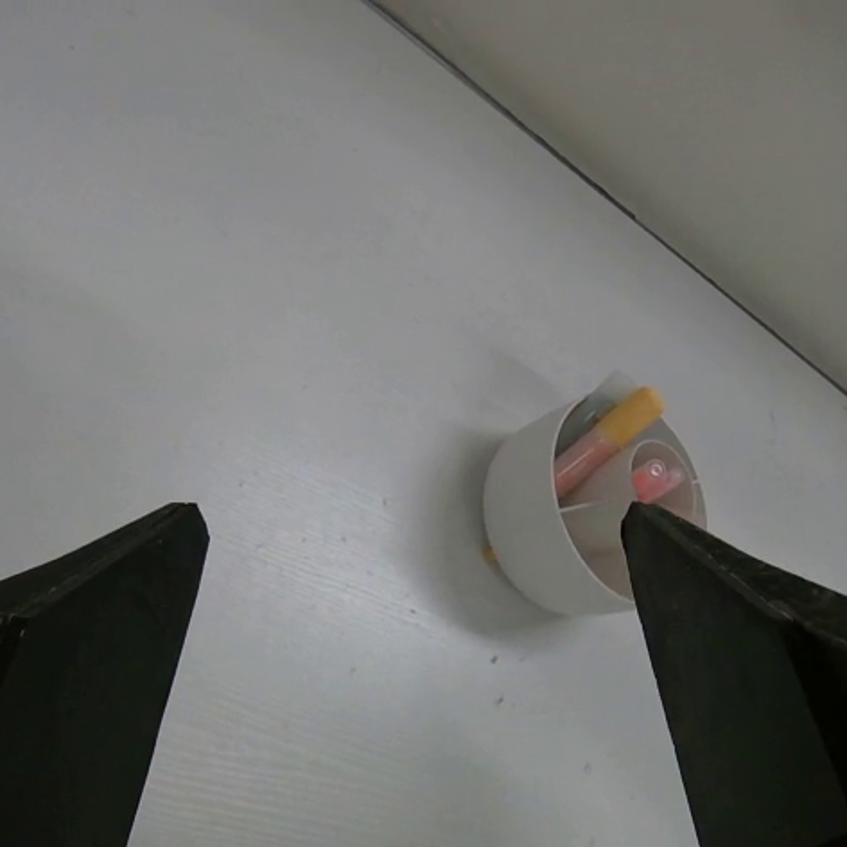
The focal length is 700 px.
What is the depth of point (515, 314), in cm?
59.0
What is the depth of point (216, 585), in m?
0.392
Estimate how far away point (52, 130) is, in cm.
41.5
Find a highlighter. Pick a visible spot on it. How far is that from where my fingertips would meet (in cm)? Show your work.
Where the fingertips would meet: pixel (413, 517), depth ≈ 14.9 cm
Highlighter: pixel (634, 413), depth ≈ 44.5 cm
Ahead = object depth - fingertip depth = 44.5 - 14.9 = 29.6 cm
Right of the fingertips ≈ 12.8 cm
Down from the fingertips ≈ -3.3 cm
Straight-line distance = sqrt(ahead^2 + right^2 + down^2) = sqrt(29.6^2 + 12.8^2 + (-3.3)^2) = 32.4 cm
